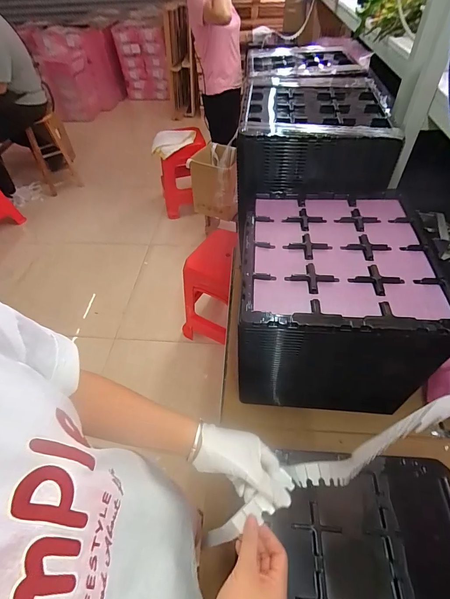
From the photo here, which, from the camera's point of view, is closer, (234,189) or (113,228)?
(234,189)

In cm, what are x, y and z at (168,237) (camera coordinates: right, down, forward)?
(-40.4, -44.5, 224.8)

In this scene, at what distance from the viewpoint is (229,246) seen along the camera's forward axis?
138.8 centimetres

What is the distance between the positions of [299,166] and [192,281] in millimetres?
731

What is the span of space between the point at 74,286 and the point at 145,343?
46.18 inches

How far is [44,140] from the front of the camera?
231.5 centimetres

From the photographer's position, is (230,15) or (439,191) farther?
(230,15)

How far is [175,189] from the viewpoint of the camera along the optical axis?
2.265m

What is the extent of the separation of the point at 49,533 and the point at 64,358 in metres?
0.209

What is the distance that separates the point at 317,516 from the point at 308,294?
33.8 cm

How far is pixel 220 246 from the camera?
54.77 inches

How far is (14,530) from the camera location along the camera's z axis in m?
0.198

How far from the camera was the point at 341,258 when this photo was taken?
0.556m

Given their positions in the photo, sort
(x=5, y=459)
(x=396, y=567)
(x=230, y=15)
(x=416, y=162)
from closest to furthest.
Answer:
(x=5, y=459) < (x=396, y=567) < (x=416, y=162) < (x=230, y=15)

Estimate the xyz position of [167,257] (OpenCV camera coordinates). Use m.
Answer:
(-0.381, -0.282, 2.085)

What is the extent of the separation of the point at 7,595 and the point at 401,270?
582 millimetres

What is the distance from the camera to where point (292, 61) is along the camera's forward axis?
1017mm

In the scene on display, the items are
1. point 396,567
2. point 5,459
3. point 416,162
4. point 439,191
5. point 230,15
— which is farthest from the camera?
point 230,15

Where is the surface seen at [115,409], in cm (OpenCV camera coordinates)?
(-15.4, 15.5, 44.0)

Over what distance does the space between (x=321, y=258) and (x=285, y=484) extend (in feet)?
1.185

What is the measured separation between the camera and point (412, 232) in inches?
22.61

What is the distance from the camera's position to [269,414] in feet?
2.225

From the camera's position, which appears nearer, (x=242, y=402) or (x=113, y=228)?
(x=242, y=402)
